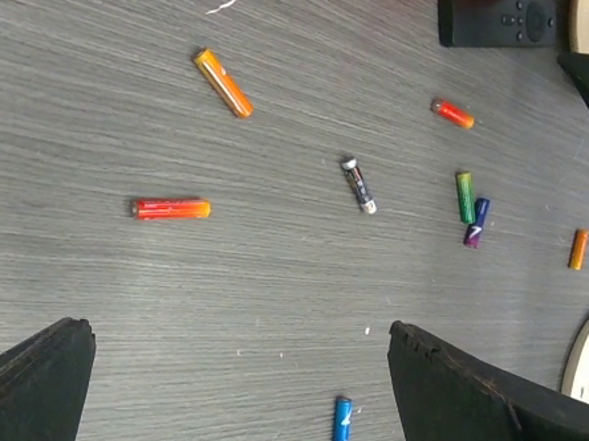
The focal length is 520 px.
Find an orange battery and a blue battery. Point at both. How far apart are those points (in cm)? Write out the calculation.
Orange battery: pixel (207, 62), depth ≈ 27.8 cm
Blue battery: pixel (344, 404), depth ≈ 37.4 cm
Gap in the image plane ≈ 22.7 cm
Depth gap = 37.4 − 27.8 = 9.6 cm
Distance = √(gap in the image plane² + depth gap²) = √(22.7² + 9.6²) = 24.6 cm
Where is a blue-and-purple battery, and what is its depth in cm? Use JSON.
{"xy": [482, 205], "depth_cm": 43.9}
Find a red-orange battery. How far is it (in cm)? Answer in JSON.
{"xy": [441, 106], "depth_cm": 39.4}
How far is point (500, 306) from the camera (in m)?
0.49
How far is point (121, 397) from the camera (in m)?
0.28
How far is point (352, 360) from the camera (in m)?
0.38
